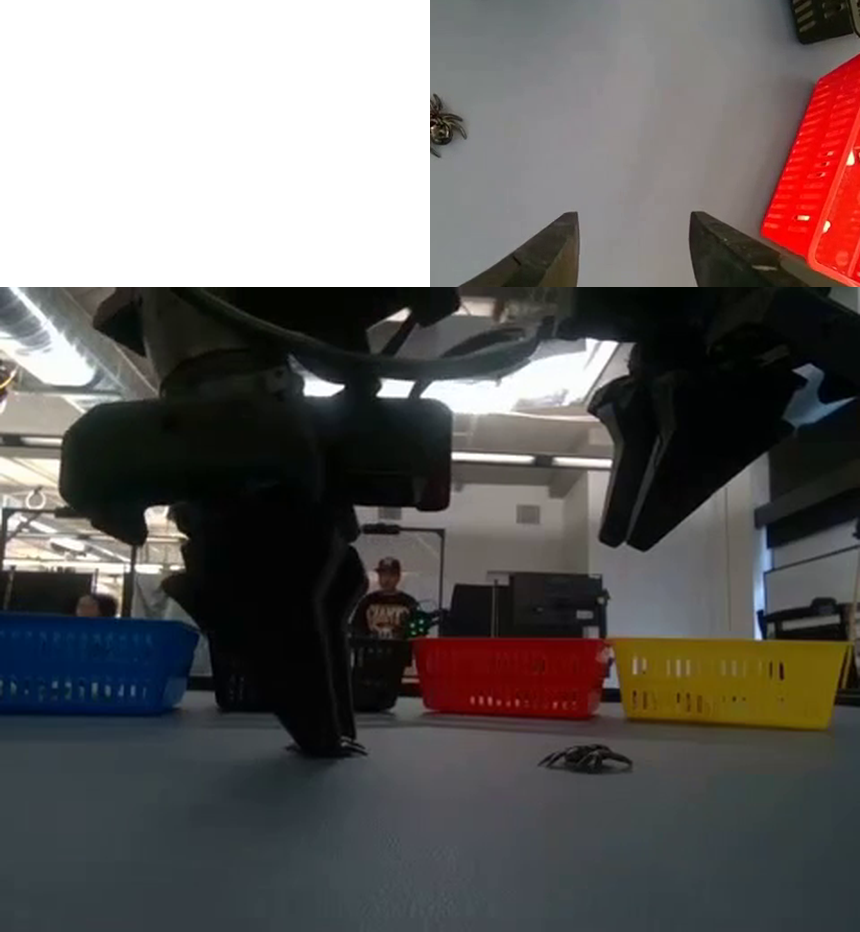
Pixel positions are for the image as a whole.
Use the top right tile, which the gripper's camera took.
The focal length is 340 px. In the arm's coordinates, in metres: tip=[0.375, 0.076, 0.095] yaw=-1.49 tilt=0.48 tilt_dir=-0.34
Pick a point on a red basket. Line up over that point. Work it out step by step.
Red basket: pixel (855, 186)
Going straight down, the gripper lands at: (587, 216)
Gap right in the image ~ 0.206 m
Gap up in the image ~ 0.021 m
Image right, in the arm's axes = (cos(yaw), sin(yaw)) = (cos(-1.49), sin(-1.49)) = (0.081, -0.997)
Image up, in the arm's axes = (-sin(yaw), cos(yaw)) = (0.997, 0.081)
Move = gap right * image right + gap up * image up = 0.206 * (0.081, -0.997) + 0.021 * (0.997, 0.081) = (0.038, -0.204) m
Target = tip + move = (0.375, 0.076) + (0.038, -0.204) = (0.413, -0.128) m
Length of the move = sqrt(0.038**2 + (-0.204)**2) = 0.208 m
Already lined up (within 0.02 m)? 0.208 >= 0.02, so no
